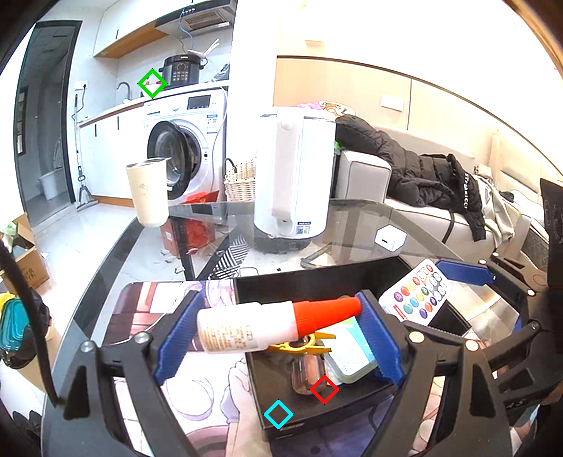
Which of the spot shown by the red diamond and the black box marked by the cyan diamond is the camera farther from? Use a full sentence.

Looking at the spot shown by the red diamond and the black box marked by the cyan diamond, the one further back is the spot shown by the red diamond.

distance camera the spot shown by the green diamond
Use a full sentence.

Relative to the camera, the spot shown by the green diamond sits at a depth of 137.9 centimetres.

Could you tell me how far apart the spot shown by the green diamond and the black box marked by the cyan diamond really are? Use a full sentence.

The 3D distance between the spot shown by the green diamond and the black box marked by the cyan diamond comes to 232.2 centimetres.

